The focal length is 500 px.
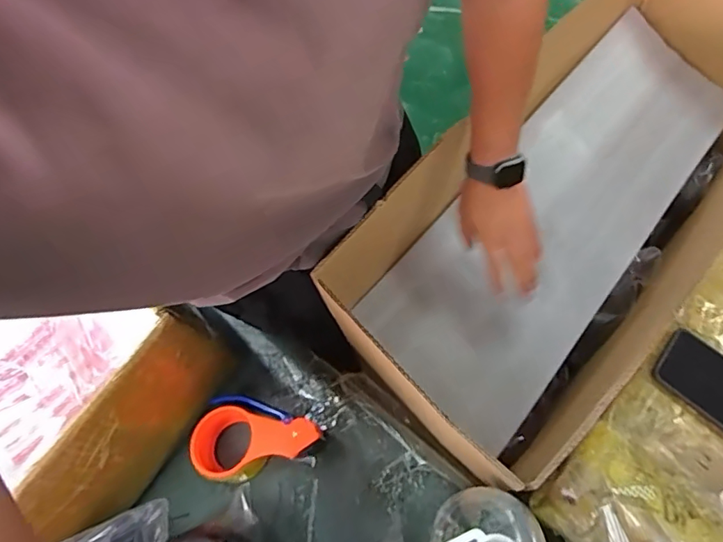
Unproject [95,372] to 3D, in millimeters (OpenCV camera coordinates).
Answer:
(-318, 115, 680)

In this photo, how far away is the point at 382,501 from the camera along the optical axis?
0.67 m

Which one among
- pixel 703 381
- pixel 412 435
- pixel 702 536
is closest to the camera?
pixel 702 536

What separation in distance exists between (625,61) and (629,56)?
0.046ft

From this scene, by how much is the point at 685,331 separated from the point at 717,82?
1.644 ft

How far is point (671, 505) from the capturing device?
54.5cm

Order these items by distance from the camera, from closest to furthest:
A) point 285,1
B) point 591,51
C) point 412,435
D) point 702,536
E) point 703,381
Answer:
1. point 285,1
2. point 702,536
3. point 703,381
4. point 412,435
5. point 591,51

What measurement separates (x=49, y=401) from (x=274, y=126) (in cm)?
55.7

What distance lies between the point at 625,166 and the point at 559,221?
0.524 ft

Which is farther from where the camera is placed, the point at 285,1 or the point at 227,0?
the point at 285,1

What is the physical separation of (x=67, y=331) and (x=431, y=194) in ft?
1.63

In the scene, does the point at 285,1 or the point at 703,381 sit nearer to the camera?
the point at 285,1

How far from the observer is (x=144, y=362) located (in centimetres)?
57.6

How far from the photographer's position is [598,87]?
0.79m

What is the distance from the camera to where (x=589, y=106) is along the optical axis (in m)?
0.79

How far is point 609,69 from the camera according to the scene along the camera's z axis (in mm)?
791

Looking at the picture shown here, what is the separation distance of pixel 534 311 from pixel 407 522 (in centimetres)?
31.9

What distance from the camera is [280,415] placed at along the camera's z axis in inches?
26.86

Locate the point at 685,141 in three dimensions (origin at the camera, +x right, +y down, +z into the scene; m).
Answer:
(0.561, -0.225, 0.785)

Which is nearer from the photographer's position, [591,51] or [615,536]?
[615,536]

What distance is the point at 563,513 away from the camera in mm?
578

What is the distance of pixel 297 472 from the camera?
2.311 ft

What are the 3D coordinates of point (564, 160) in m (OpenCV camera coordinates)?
(0.337, -0.186, 0.778)
